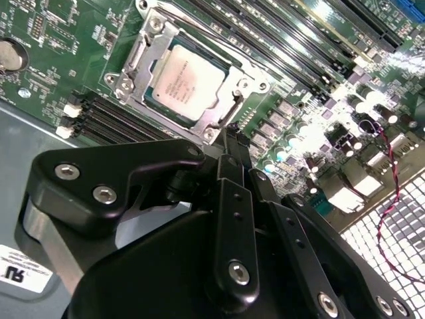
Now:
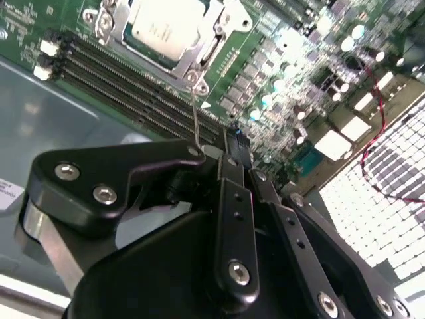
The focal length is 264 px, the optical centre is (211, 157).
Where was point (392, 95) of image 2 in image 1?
[404, 153]
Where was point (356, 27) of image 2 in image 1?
[370, 93]
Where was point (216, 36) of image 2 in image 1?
[234, 98]
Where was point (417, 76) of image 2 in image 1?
out of view
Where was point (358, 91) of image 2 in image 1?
[371, 145]
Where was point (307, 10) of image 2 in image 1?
[323, 77]
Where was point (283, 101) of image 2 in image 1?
[297, 154]
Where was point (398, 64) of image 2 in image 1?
[410, 125]
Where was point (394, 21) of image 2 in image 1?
[406, 85]
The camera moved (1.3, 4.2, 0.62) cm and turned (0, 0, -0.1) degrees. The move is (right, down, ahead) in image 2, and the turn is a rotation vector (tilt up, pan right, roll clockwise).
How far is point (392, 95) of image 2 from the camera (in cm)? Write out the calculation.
Same point in image 1: (404, 153)
Lens distortion: small
Without the rotation = (404, 153) rotated by (0, 0, 0.1) degrees = (404, 153)
Disparity in y = 153 - 95 = 58 px
Pixels from centre = 153 - 157 = -4 px
Depth = (focal length * move down - pixels from centre * move ahead) / disparity = (264 * 4.2 - (-4) * 0.62) / 58 = (1108.8 - (-2.48)) / 58 = 1111.28 / 58 = 19.2 cm
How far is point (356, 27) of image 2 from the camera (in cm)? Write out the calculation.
Same point in image 1: (370, 93)
Lens distortion: small
Without the rotation = (370, 93) rotated by (0, 0, 0.1) degrees = (370, 93)
Disparity in y = 93 - 27 = 66 px
Pixels from centre = 93 - 157 = -64 px
Depth = (focal length * move down - pixels from centre * move ahead) / disparity = (264 * 4.2 - (-64) * 0.62) / 66 = (1108.8 - (-39.68)) / 66 = 1148.48 / 66 = 17.4 cm
